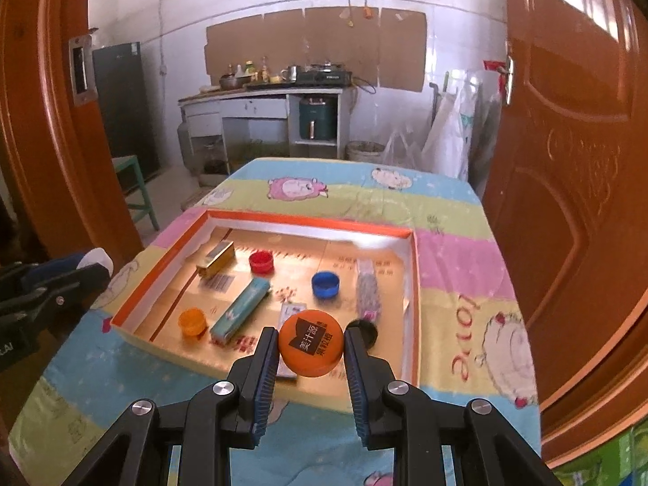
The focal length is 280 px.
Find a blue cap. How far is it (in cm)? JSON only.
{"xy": [325, 285], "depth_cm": 30.0}
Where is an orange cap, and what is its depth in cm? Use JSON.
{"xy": [311, 348], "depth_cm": 11.4}
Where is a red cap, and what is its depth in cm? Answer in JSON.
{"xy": [261, 262], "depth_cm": 33.4}
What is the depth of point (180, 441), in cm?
6.4
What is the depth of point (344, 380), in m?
0.22
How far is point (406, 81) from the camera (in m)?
1.61
